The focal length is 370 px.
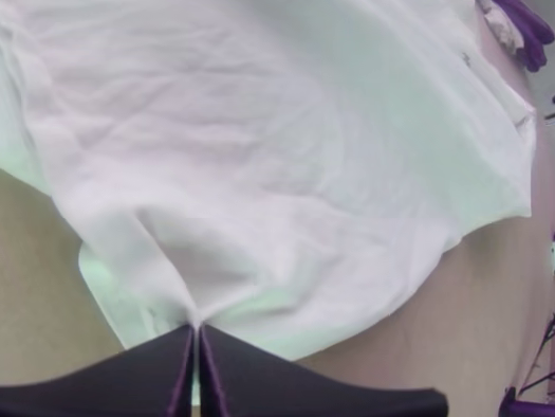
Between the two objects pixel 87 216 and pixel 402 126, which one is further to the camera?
pixel 402 126

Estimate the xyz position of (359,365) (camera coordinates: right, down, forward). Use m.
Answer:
(0.052, 0.090, 0.198)

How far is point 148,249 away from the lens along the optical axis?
0.414 feet

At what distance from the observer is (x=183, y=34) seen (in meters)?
0.168

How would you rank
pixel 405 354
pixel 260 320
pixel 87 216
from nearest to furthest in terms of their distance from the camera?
pixel 87 216 < pixel 260 320 < pixel 405 354

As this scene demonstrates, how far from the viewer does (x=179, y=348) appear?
0.246 feet

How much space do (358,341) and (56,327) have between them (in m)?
0.160

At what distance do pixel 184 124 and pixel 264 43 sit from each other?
76 millimetres

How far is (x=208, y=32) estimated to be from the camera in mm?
176

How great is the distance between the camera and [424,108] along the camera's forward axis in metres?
0.246

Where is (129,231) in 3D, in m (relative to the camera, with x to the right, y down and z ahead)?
(-0.053, 0.008, 0.124)

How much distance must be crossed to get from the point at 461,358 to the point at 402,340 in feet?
0.325

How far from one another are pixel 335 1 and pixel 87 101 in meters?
0.178

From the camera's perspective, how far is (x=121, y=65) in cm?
14.7

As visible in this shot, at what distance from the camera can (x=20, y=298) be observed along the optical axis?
110 mm

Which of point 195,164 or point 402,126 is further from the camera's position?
point 402,126

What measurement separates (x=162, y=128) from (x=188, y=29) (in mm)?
61

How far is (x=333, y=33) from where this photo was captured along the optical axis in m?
0.221

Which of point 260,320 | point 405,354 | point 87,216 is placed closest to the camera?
point 87,216

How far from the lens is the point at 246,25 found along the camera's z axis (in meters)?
0.191

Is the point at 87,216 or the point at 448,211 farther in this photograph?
the point at 448,211

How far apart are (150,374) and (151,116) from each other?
123mm

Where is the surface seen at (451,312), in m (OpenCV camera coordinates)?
(0.145, 0.078, 0.263)
